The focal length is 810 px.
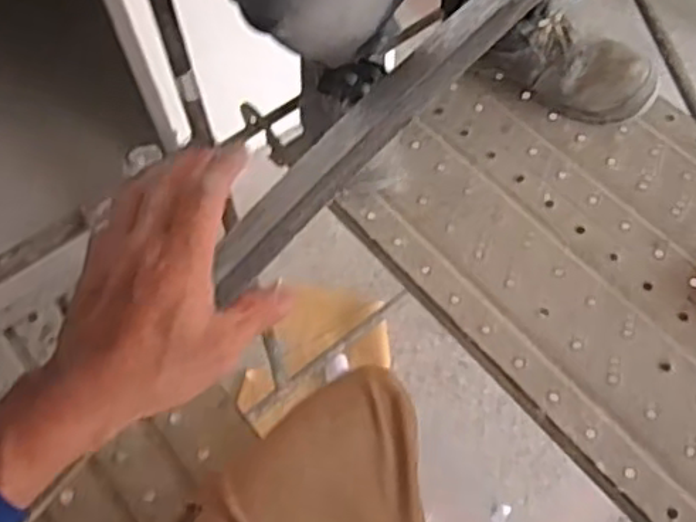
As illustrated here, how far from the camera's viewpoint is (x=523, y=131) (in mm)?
996

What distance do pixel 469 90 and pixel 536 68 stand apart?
11.0cm

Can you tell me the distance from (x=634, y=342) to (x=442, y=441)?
1.386m

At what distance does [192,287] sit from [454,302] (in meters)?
0.465

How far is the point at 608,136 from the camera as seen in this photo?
974mm

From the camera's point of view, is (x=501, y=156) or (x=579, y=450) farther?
(x=501, y=156)

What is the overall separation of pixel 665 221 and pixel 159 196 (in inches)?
24.89

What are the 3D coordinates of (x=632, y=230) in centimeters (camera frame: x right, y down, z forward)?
(33.0, -3.5, 89.9)

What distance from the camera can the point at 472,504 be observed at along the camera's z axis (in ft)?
6.771

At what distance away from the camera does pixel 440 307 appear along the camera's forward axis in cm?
88.1

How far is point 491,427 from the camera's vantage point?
212.6 centimetres

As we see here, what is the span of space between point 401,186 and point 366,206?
5.1 cm

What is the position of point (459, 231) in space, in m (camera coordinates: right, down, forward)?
(0.134, -0.035, 0.933)

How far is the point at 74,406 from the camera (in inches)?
17.01

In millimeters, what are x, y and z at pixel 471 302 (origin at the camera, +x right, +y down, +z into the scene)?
(138, 45, 873)

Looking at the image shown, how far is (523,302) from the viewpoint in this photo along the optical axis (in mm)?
871

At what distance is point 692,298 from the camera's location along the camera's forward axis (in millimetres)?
845

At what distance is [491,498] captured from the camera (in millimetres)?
2056
